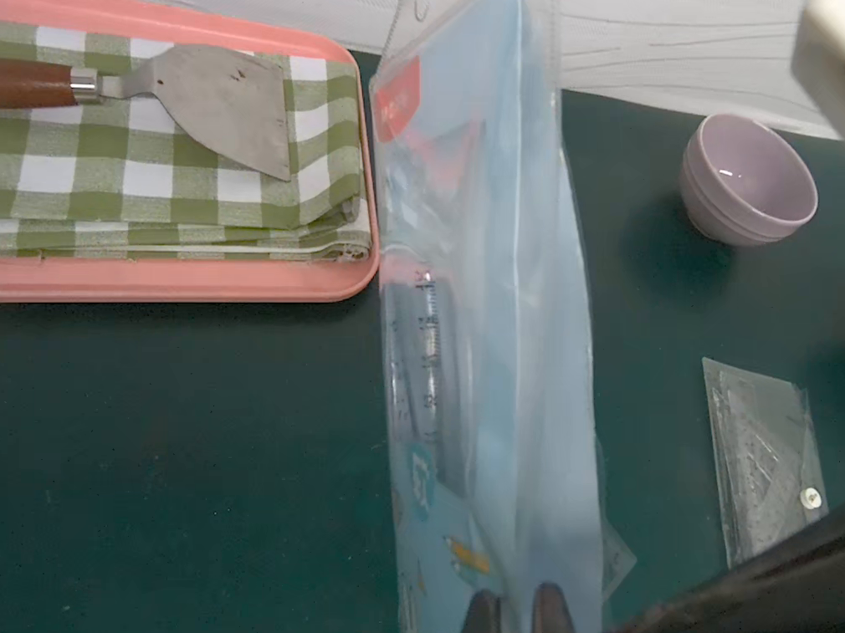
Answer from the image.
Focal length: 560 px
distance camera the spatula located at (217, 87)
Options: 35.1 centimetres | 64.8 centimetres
35.1 centimetres
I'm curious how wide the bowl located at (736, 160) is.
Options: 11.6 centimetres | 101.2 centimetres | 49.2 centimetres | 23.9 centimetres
11.6 centimetres
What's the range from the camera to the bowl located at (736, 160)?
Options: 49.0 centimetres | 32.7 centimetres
49.0 centimetres
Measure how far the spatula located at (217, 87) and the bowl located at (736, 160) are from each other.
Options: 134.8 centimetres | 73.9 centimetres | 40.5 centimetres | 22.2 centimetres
40.5 centimetres
